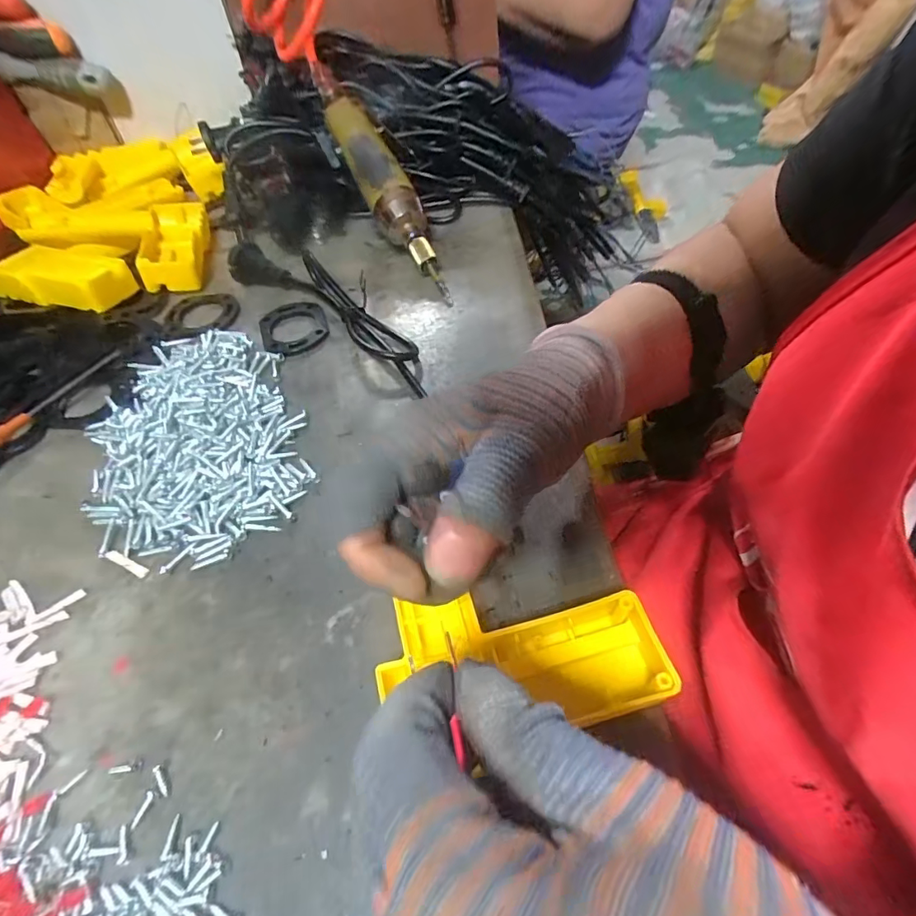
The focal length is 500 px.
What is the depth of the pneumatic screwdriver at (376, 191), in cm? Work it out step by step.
Edge pixels: (328, 69), (444, 301)
Real span across the view ~ 21.8 cm
Span in pixels = sqrt((444 - 328)**2 + (301 - 69)**2) = 259 px
Depth = focal length * real span / span in pixels = 500 * 21.8 / 259 = 42.1 cm
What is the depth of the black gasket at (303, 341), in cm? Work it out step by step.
Edge pixels: (261, 337), (327, 320)
Real span across the view ~ 5.3 cm
Span in pixels = sqrt((327 - 261)**2 + (337 - 320)**2) = 68 px
Depth = focal length * real span / span in pixels = 500 * 5.3 / 68 = 39.0 cm
